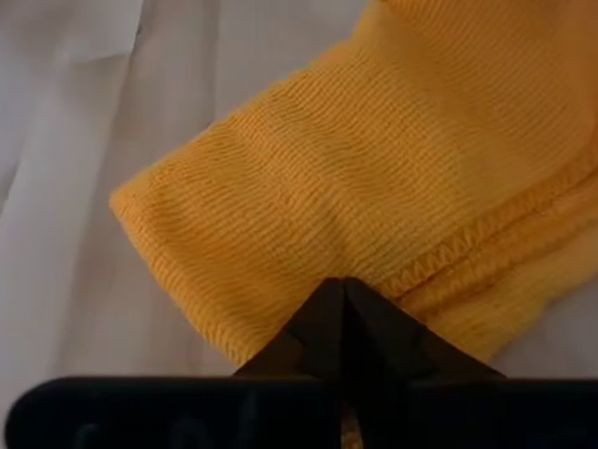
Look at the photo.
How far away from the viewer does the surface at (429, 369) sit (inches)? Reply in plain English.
Seen from the camera, the surface at (429, 369) lies at a depth of 2.3 inches.
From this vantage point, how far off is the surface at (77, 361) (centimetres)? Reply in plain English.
The surface at (77, 361) sits 11.9 centimetres from the camera.
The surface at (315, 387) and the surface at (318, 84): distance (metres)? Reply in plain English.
A string stretched from the surface at (315, 387) to the surface at (318, 84) would measure 0.110 metres.
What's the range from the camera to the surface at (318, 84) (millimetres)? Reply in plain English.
From where the picture was taken, the surface at (318, 84) is about 128 millimetres away.
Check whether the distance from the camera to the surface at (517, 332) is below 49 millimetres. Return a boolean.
false
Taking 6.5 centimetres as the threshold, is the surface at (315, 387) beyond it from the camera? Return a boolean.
false
